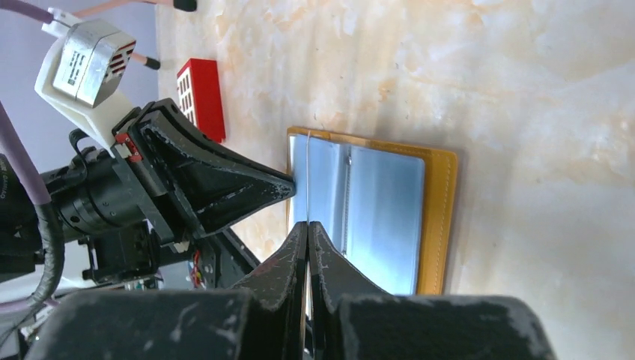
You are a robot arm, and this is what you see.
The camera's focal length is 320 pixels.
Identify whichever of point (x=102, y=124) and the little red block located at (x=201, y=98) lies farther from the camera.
I think the little red block located at (x=201, y=98).

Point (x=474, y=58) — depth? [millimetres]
152 millimetres from the camera.

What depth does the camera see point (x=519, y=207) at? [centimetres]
14.4 centimetres or so.

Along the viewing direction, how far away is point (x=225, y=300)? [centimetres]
3.3 centimetres, roughly.

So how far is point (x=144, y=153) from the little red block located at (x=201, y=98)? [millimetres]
About 197 millimetres apart.

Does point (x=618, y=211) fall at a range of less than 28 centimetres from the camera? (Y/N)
Y

